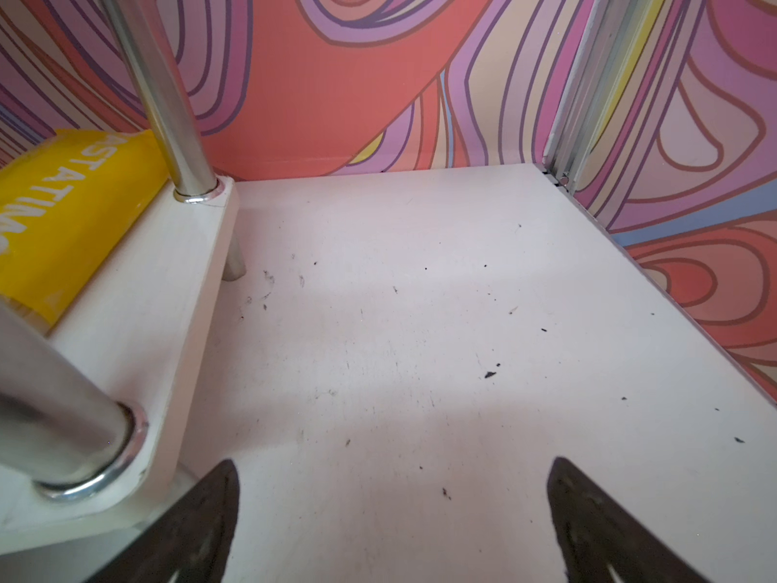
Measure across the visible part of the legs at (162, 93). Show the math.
True span ≈ 2.4 cm
Opposite edges: (142, 102), (182, 86)
Span in pixels = √((182 - 142)² + (102 - 86)²) = 43 px
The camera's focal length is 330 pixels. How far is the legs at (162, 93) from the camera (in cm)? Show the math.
Distance from the camera = focal length × true span / span in pixels = 330 × 2.4 / 43 = 18.4 cm
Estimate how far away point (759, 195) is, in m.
0.262
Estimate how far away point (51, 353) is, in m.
0.088
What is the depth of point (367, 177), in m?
0.388
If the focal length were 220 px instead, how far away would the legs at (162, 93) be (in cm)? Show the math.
Distance from the camera = focal length × true span / span in pixels = 220 × 2.4 / 43 = 12.3 cm
